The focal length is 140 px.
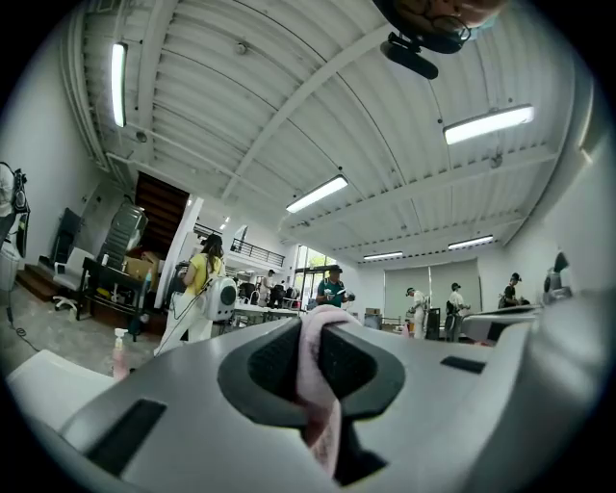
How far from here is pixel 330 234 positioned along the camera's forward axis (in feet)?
13.488

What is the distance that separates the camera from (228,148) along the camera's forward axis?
1751 mm

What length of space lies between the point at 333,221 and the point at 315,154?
4.818ft

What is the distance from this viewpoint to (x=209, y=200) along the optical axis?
8.710 ft

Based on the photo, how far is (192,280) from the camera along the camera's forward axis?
3.959 ft

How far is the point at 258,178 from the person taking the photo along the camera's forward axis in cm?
233.0

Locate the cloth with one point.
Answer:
(318, 386)

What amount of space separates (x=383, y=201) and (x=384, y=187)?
0.783ft

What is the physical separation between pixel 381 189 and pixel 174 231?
459.1cm

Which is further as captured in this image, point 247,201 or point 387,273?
point 387,273

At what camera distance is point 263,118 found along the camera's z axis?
1345 millimetres

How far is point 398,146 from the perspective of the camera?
1.426 meters

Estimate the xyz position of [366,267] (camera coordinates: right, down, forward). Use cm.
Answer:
(248.6, 88.7, 579.7)

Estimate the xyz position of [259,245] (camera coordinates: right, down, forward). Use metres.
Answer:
(-2.098, -0.043, 6.281)

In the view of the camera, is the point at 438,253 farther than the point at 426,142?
Yes

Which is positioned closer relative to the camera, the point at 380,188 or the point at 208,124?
the point at 208,124

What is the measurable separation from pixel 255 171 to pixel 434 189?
9.164ft

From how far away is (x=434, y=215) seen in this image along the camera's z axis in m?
2.473
